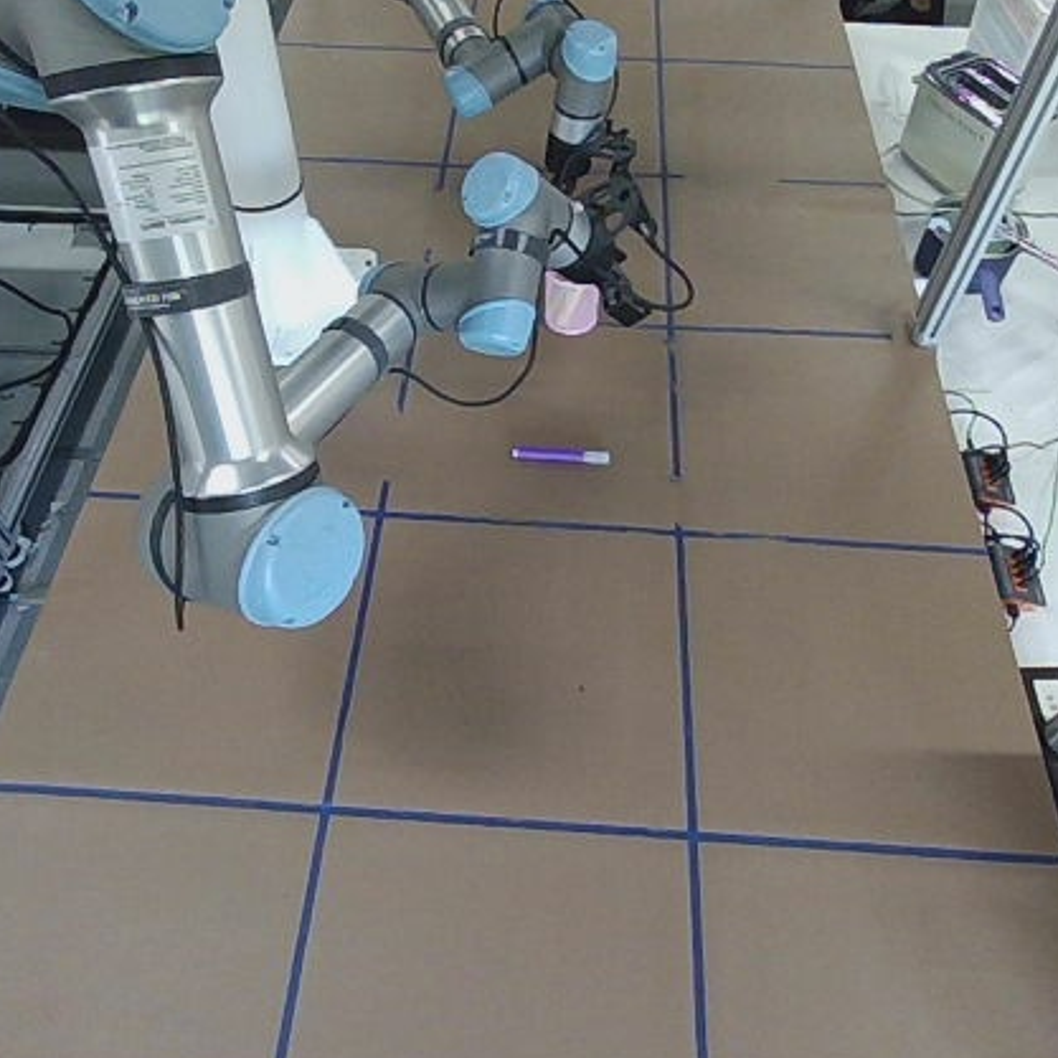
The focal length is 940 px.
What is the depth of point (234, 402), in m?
0.693
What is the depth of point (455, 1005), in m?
0.915
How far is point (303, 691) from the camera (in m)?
1.109
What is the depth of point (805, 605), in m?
1.181
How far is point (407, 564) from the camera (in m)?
1.216
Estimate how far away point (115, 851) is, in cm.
100.2
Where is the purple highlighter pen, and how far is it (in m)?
(549, 455), 1.307 m
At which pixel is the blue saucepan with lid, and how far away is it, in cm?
(998, 260), 164.0 cm
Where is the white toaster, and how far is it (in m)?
(960, 102), 1.767 m
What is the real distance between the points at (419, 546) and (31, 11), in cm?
75.5
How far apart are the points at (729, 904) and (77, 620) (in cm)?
83.4
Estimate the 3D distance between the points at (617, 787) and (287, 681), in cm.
40.6
